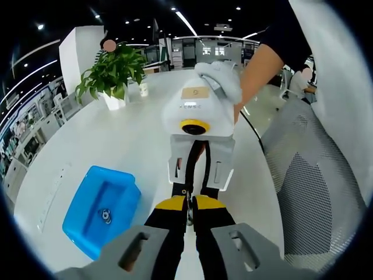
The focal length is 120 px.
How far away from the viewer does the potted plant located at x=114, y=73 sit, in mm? 363 mm
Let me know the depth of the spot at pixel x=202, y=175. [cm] 24.1 cm
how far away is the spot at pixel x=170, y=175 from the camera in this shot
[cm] 15.9 cm
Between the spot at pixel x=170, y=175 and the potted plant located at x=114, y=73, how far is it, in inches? 18.0 in
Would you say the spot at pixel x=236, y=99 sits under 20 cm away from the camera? yes
